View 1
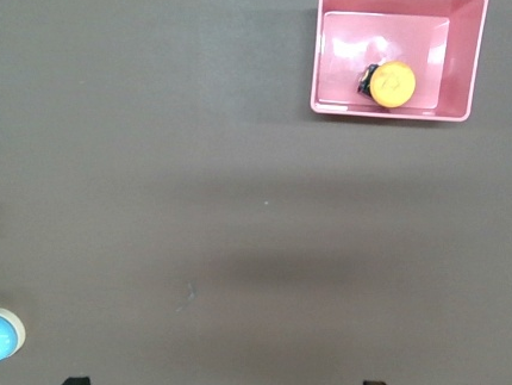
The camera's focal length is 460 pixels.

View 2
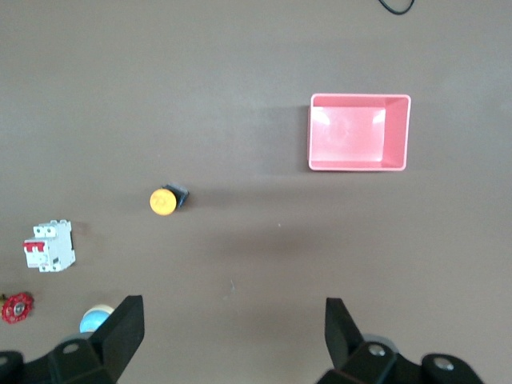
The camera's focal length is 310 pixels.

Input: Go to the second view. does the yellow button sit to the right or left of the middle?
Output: Left
